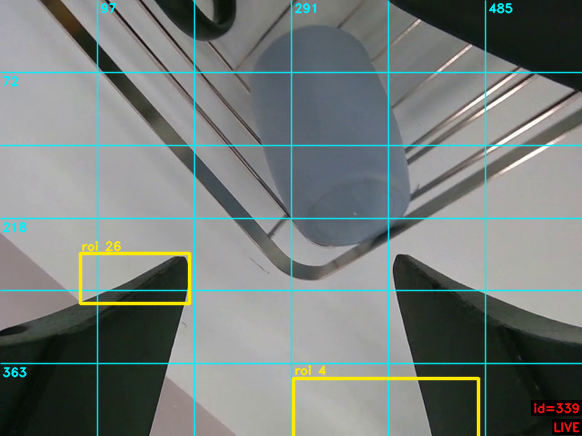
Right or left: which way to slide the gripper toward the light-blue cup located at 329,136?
right
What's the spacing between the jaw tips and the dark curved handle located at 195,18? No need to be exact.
132 millimetres
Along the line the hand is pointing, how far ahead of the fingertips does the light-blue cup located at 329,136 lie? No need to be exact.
47 millimetres
